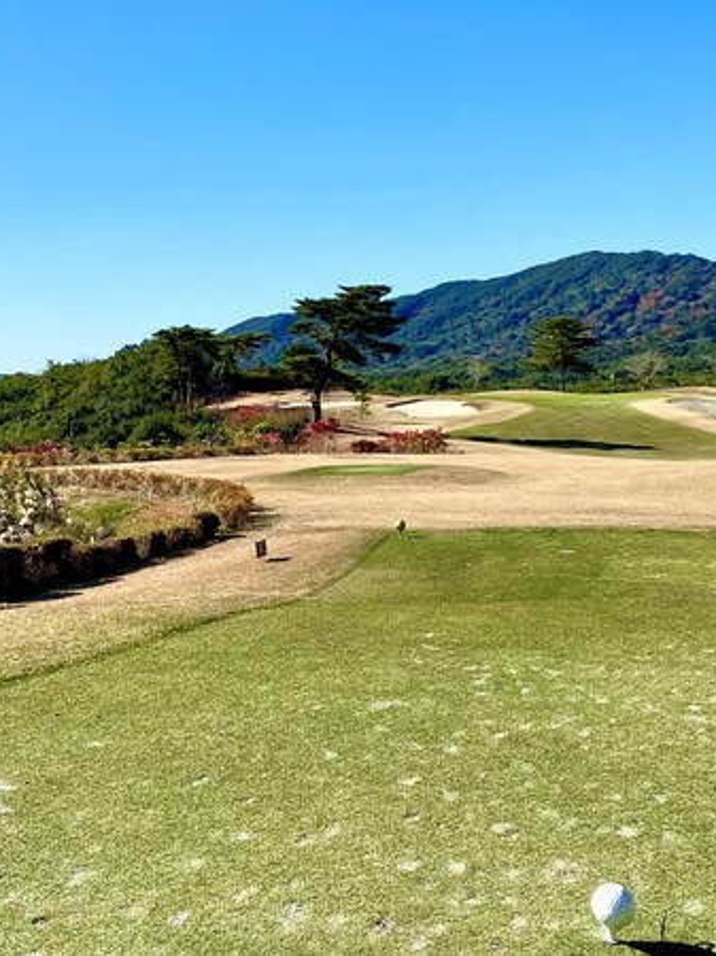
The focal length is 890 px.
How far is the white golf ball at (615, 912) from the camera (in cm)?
477.7
